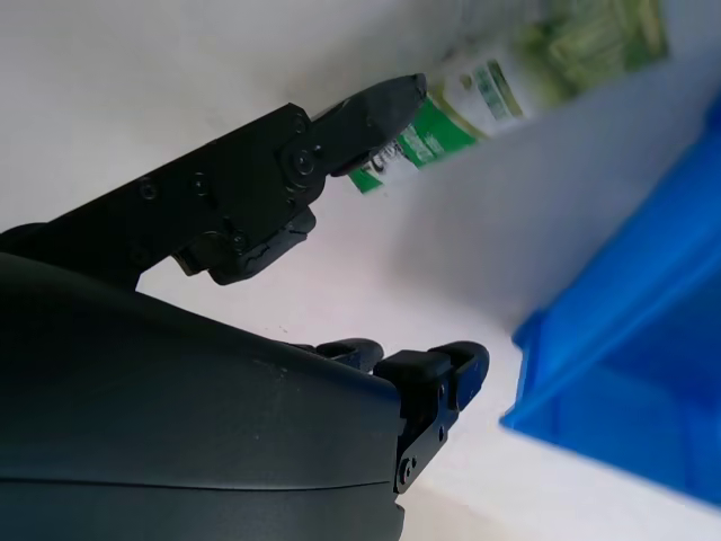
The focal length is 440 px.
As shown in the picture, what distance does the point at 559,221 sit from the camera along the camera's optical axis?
248 mm

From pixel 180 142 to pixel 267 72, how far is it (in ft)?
0.292

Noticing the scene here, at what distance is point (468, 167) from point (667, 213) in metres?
0.096

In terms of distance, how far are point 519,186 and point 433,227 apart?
5.9cm

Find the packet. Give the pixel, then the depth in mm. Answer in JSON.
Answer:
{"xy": [531, 63], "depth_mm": 165}

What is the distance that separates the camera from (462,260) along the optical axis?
0.289 m

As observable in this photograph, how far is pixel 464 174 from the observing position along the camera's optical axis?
244 millimetres

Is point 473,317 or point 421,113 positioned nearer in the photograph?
point 421,113

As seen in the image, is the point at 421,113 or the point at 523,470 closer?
the point at 421,113

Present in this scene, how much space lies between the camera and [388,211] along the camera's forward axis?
278mm

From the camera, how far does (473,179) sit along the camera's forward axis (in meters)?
0.246

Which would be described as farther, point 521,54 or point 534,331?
point 534,331

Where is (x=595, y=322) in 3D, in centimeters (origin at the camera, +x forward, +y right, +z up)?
(21.1, 10.8, -2.5)

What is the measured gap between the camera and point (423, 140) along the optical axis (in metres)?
0.203

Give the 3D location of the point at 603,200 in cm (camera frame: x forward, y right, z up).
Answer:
(23.0, 12.2, 3.7)

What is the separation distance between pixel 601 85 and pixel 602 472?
39.0cm

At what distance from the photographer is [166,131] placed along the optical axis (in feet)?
0.938

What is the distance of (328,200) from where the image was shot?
28.7 centimetres
